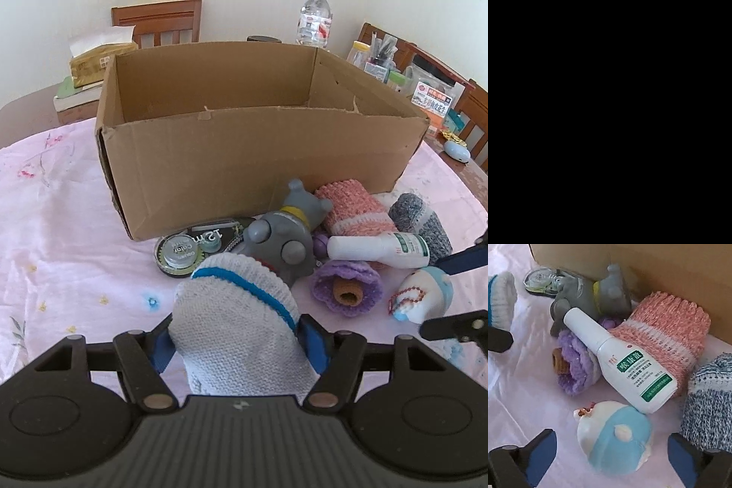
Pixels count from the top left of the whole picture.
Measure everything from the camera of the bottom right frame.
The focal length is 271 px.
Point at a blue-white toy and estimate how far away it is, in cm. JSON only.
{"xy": [618, 441], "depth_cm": 14.6}
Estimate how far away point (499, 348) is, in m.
0.18
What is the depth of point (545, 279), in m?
0.27
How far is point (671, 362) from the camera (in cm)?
18.6
